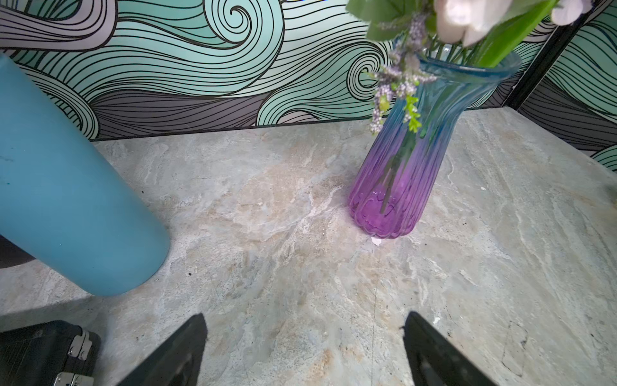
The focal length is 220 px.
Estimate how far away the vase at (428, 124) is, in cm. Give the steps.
Physical size ≈ 20.9 cm
Edges: (361, 227), (467, 66)
Size in the image = √((467 − 361)² + (227 − 66)²) = 193 px
Depth = focal length × physical size / size in the image = 220 × 20.9 / 193 = 23.8 cm
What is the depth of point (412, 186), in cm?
24.9
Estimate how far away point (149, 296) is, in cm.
26.4
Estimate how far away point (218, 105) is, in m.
0.49
